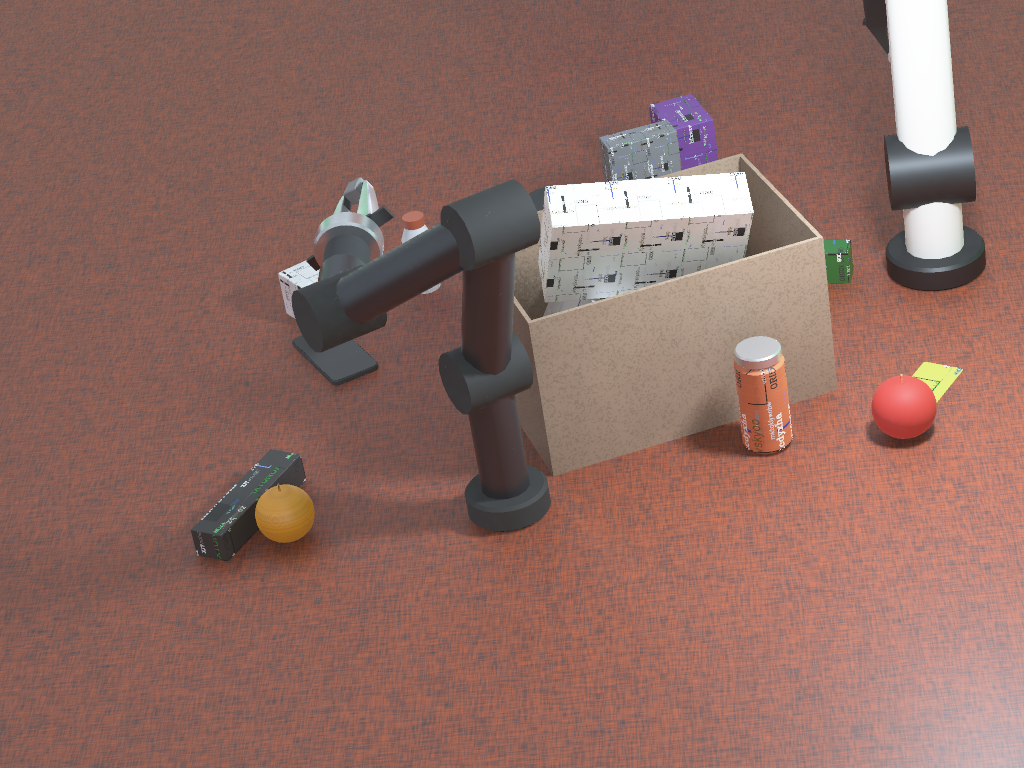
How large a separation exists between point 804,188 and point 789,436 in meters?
0.663

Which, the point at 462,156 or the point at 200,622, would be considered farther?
the point at 462,156

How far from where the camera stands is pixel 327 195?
4.016 m

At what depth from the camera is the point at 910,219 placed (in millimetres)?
3517

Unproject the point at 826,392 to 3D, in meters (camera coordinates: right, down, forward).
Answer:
(0.394, 0.011, 3.358)

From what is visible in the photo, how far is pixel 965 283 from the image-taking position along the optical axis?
3526mm

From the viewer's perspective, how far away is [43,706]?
3.040 meters

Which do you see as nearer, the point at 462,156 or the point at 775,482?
the point at 775,482

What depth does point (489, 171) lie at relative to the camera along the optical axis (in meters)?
4.006

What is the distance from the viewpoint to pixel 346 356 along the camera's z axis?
358.9cm

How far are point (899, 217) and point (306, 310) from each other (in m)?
1.020

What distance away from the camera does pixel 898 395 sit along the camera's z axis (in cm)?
320.7

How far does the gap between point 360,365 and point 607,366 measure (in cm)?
45.5

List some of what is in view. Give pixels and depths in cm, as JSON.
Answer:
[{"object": "phone", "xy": [338, 361], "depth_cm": 358.1}]

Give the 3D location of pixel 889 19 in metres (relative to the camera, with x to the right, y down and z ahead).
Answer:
(0.480, -0.464, 3.407)

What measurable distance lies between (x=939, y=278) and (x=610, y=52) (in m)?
0.967

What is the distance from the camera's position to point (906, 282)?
3538mm
